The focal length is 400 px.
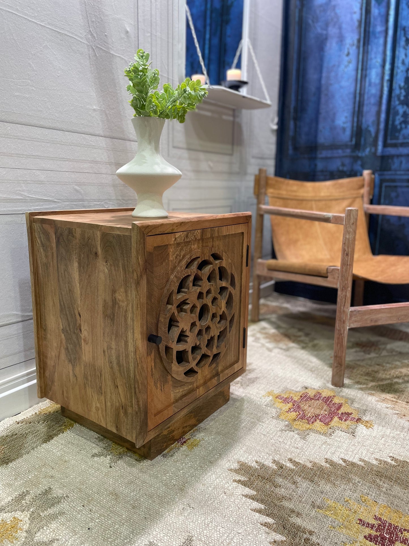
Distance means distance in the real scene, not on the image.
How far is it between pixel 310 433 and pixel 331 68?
200 centimetres

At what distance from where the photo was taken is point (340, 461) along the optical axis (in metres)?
1.04

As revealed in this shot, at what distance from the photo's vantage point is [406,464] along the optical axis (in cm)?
103

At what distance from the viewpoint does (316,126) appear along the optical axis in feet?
7.73

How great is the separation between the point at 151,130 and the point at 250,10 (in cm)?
150

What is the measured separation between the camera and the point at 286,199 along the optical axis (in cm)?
206

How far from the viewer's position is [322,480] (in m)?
0.97

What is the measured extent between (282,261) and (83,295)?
1051 millimetres

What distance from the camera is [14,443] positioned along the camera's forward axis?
3.55 feet

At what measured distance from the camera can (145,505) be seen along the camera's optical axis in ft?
2.89

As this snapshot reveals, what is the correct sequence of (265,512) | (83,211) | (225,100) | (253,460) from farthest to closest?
(225,100) → (83,211) → (253,460) → (265,512)

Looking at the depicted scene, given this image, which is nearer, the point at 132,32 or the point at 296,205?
the point at 132,32

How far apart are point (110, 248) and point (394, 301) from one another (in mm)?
1808

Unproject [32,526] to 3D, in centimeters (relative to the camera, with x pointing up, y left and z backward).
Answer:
(-52, 35, -82)

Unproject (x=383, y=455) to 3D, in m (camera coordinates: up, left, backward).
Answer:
(-0.48, -0.47, -1.07)

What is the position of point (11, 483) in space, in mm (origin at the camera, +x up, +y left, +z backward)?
(-490, 451, -940)

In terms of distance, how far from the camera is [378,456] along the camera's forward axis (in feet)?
3.48

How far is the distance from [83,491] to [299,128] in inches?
86.7

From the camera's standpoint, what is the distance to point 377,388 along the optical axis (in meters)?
1.42

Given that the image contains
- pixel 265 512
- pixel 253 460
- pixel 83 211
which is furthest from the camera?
pixel 83 211

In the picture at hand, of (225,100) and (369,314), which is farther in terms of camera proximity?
(225,100)

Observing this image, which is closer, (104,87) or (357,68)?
(104,87)

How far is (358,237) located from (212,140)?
2.88 ft
